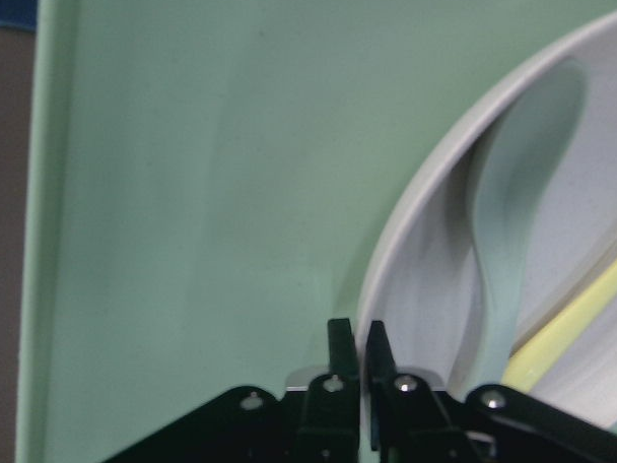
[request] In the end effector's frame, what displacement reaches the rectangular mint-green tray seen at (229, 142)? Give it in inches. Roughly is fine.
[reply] left by 1, up by 3, back by 0
